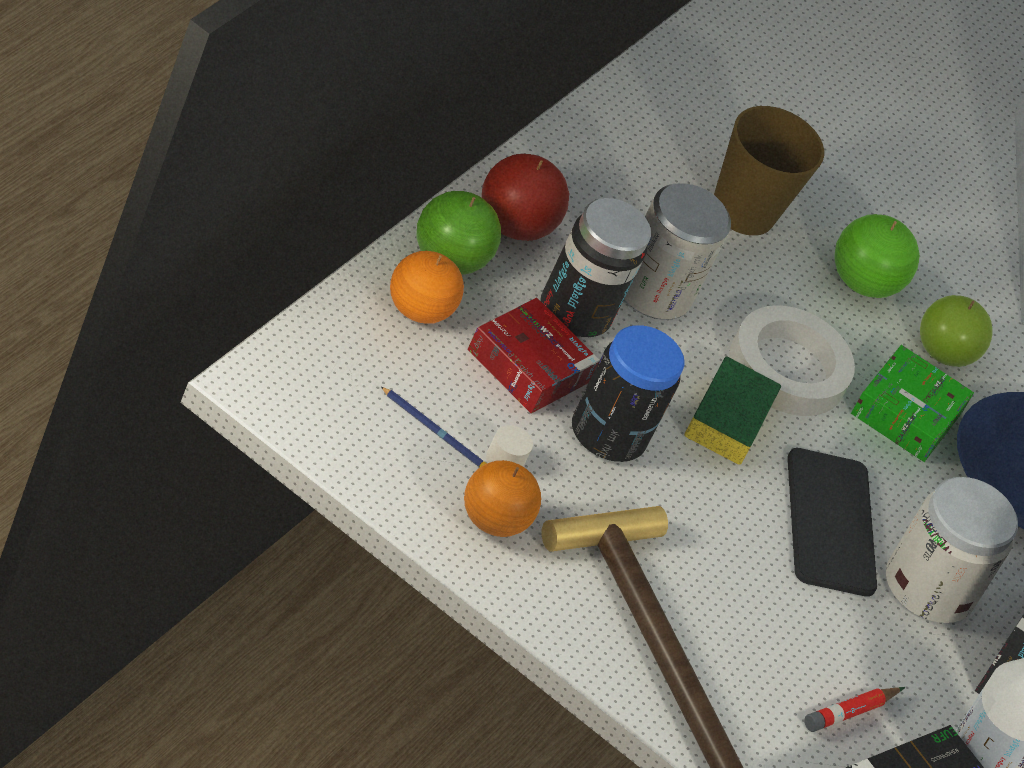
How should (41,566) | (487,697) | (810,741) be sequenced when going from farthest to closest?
(487,697), (41,566), (810,741)

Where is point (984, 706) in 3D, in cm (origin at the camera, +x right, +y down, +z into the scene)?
(38.7, 26.4, 326.9)

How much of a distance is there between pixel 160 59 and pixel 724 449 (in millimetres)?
1465

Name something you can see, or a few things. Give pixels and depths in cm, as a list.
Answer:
- jar (628, 393): 342.0 cm
- cylinder (510, 445): 342.2 cm

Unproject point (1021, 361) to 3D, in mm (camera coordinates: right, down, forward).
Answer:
(478, -21, 3745)

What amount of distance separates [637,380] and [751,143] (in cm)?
41.9

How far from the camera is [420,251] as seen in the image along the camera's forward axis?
138.29 inches

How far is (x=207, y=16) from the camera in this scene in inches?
125.04

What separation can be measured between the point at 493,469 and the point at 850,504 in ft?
1.191

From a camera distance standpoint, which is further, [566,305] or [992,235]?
[992,235]

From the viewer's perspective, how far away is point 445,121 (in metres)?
3.846

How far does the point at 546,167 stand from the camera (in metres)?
3.605

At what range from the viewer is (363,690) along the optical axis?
4226mm

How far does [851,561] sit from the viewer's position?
348.6 centimetres

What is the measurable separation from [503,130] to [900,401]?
619 mm

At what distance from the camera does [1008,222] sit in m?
3.875

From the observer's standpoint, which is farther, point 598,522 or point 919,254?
point 919,254

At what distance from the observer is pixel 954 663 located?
3.455 m
